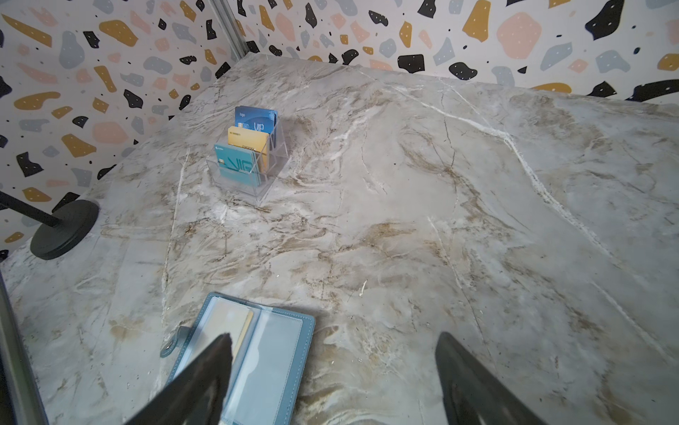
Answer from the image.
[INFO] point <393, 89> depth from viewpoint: 18 inches
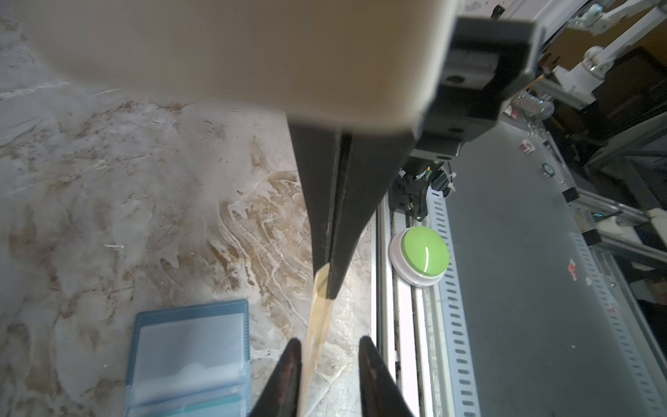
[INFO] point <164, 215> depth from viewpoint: 11 inches
